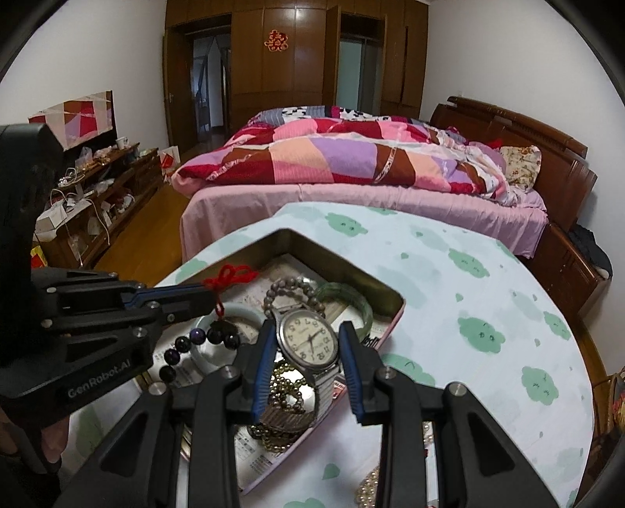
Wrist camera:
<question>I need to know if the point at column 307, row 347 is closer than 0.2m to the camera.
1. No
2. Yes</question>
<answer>2</answer>
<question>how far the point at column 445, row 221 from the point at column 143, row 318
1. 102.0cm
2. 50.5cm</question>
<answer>1</answer>
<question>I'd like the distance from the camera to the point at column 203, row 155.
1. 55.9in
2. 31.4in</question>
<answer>2</answer>
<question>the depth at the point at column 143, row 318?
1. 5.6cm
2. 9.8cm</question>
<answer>2</answer>
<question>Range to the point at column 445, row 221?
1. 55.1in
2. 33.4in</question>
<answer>2</answer>
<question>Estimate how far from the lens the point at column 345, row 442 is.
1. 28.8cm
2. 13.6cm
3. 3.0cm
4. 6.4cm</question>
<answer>2</answer>
